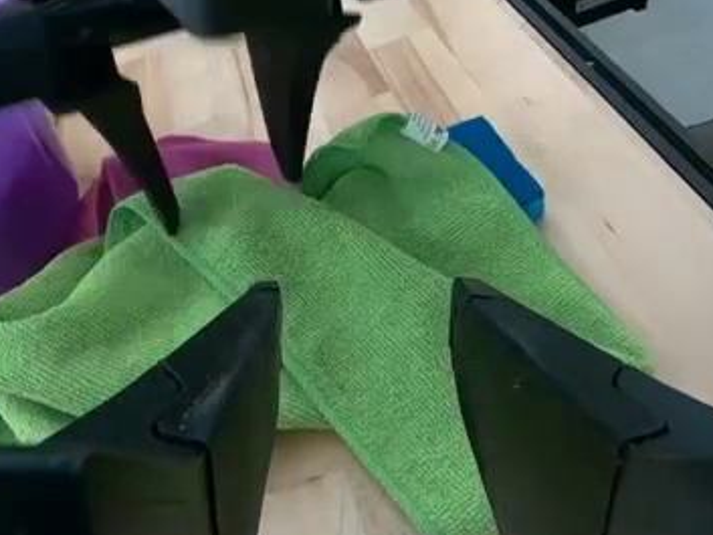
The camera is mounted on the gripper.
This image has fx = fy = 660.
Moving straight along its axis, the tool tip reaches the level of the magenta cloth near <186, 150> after 9.8 in.
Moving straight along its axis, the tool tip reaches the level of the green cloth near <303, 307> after 5.3 in.
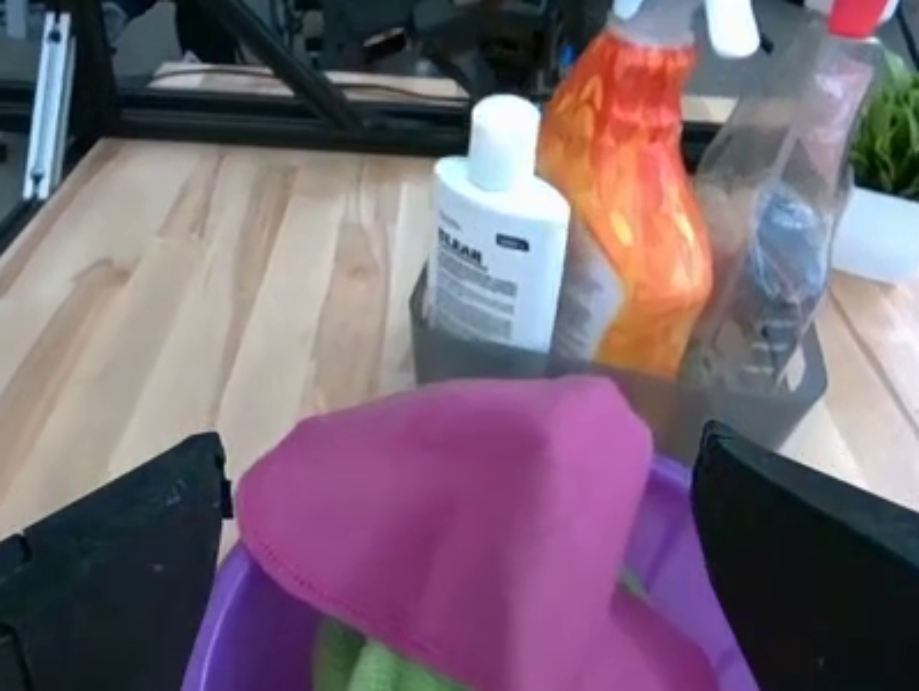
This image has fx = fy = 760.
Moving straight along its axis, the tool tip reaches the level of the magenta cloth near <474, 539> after 2.1 in.
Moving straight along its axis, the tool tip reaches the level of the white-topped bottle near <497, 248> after 9.0 in.
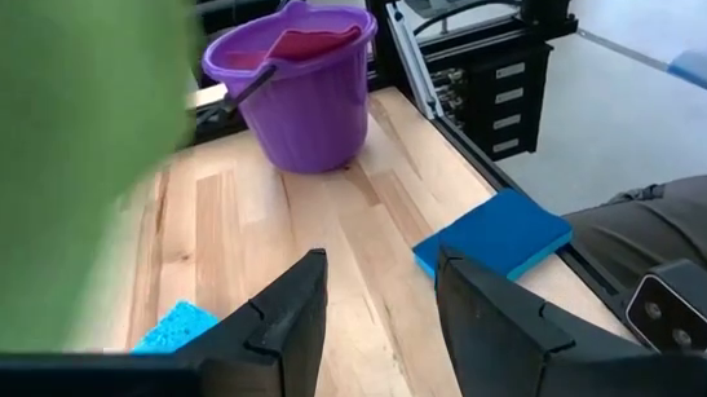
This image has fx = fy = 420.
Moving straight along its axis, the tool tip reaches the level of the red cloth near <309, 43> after 11.1 in.
